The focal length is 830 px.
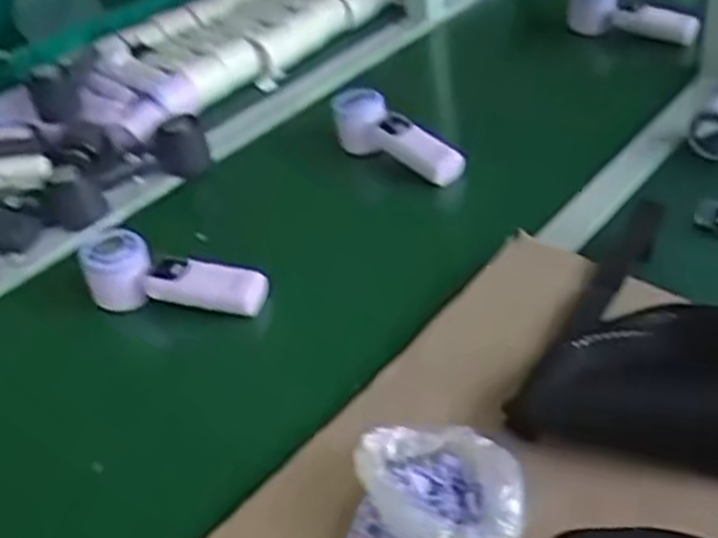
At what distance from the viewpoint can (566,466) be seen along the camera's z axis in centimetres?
55.6

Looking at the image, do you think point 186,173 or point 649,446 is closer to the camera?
point 649,446

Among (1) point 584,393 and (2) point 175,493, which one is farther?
(2) point 175,493

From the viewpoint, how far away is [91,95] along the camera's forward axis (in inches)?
40.36

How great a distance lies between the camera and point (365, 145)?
89.9cm

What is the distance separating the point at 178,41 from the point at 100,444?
1.886 ft

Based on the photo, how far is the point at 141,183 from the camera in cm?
94.3

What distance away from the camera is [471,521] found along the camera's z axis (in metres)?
0.499

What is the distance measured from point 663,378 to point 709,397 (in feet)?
0.099

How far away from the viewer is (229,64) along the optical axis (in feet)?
3.441

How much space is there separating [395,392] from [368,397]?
21 millimetres

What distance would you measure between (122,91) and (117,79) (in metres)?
0.044

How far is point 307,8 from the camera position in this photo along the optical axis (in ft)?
3.612

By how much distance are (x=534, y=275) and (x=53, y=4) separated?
1.276 m

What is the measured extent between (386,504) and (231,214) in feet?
2.010

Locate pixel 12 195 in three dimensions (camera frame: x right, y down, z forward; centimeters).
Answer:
(-35.8, -7.6, 87.1)

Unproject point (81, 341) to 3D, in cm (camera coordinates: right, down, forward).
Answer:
(-26.6, 6.9, 80.5)

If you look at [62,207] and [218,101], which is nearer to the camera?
[62,207]

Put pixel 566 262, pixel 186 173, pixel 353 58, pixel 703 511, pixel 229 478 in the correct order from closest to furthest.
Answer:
pixel 703 511, pixel 566 262, pixel 229 478, pixel 186 173, pixel 353 58

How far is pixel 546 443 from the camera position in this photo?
55.8 cm

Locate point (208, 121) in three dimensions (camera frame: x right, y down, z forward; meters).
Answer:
(-0.199, -0.195, 1.103)

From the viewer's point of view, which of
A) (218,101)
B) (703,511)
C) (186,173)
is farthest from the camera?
(218,101)

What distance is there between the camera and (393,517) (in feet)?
1.636
